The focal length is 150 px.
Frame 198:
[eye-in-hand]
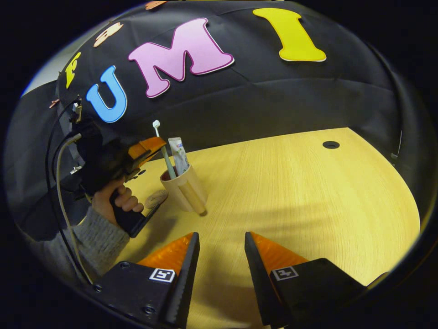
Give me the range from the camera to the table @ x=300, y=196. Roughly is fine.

23 cm

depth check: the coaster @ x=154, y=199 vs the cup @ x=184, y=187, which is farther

the coaster

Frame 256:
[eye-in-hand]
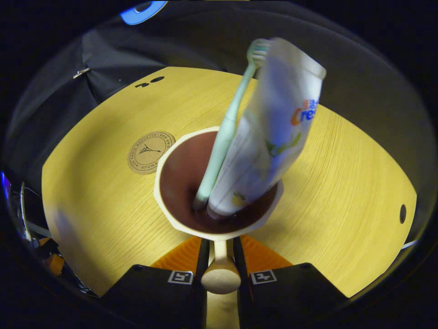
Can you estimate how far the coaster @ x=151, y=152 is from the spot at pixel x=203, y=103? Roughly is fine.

16 cm

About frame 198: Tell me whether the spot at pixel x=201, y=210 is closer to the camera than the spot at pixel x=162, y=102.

yes

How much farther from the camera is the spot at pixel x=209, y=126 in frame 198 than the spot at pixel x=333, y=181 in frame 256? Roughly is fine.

40 cm

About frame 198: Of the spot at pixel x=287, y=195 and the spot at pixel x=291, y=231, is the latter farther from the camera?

no

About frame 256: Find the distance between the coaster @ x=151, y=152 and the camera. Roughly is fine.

22 cm

